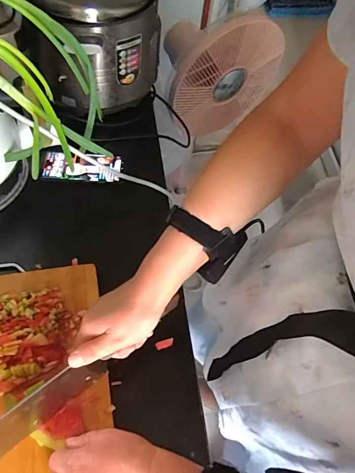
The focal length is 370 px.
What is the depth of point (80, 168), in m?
0.719
